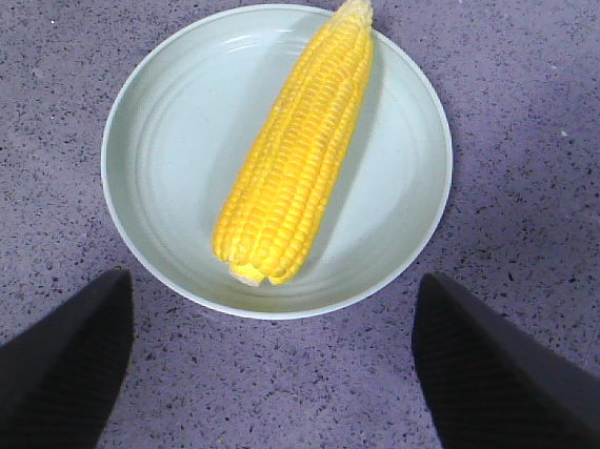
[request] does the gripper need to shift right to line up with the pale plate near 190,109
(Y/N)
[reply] N
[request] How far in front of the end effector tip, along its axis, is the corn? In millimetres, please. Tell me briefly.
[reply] 130 mm forward.
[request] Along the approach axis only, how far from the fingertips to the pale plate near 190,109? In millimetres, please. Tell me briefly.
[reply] Close to 217 mm.
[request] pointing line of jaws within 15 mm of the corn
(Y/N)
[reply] N
